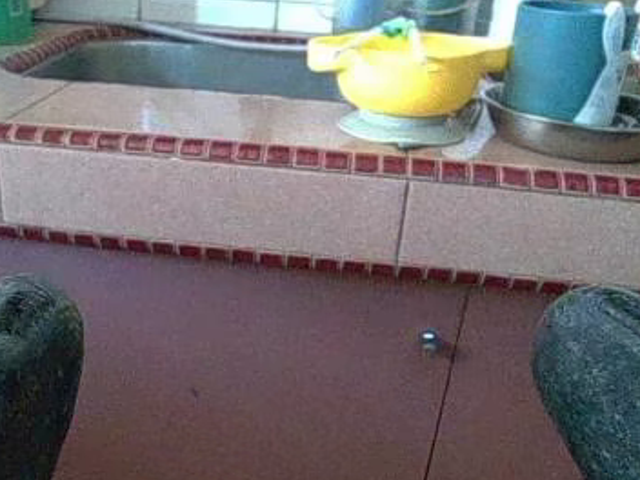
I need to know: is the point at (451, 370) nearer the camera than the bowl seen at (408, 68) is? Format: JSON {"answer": false}
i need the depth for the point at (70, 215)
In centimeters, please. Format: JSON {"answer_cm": 51.0}
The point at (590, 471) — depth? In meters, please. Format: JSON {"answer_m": 0.091}
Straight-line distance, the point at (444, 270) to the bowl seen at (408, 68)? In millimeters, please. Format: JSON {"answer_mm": 138}
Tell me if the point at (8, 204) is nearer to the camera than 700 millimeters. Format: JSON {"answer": true}
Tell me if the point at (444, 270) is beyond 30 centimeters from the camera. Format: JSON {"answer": true}
